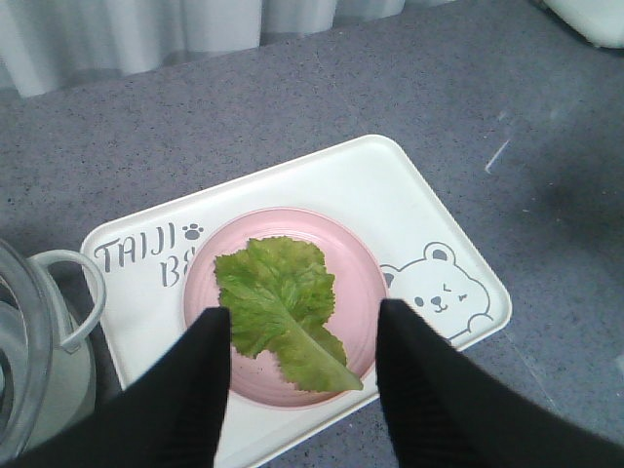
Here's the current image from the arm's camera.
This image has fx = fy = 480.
1. Looking at this image, would you say the leaf at column 276, row 283 sits more than 50 cm from the gripper's fingertips in a direct line? Return JSON.
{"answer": false}
2. Do the jaws appear to the left of the pink plate at column 358, row 285? Return JSON.
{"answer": true}
